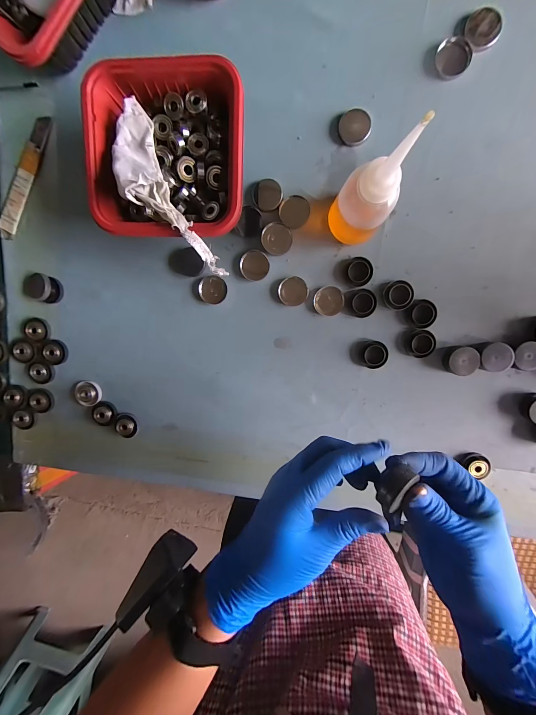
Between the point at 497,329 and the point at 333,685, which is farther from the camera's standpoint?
the point at 333,685

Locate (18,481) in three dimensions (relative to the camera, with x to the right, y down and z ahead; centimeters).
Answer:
(-58.0, 28.8, 65.9)

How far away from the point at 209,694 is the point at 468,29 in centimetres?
87.8

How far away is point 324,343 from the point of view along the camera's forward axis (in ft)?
1.12

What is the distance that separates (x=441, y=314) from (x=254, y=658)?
1.790 feet

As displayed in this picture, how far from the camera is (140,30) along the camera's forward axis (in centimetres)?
31.2

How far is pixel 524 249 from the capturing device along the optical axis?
12.33 inches

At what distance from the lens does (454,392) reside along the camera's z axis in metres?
0.34

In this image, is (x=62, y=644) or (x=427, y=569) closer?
(x=427, y=569)

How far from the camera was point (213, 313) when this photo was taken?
13.76 inches

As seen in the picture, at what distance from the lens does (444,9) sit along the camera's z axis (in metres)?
0.28

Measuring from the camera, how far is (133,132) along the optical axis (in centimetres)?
27.4

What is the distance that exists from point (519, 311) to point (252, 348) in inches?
12.17

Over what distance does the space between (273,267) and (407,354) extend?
189 millimetres

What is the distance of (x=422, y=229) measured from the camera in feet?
1.04

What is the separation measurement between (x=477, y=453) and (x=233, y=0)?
1.894ft

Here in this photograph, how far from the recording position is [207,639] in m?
0.21

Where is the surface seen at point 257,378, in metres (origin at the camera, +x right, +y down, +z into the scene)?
(-0.014, 0.027, 0.359)

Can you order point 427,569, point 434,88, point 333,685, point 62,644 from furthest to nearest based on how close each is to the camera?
point 62,644, point 333,685, point 434,88, point 427,569

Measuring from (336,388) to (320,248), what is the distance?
167mm

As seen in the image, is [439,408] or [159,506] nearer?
[439,408]

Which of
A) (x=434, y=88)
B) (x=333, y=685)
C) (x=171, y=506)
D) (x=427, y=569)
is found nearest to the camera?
(x=427, y=569)

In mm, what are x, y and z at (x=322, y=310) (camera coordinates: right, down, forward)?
(64, -56, 335)
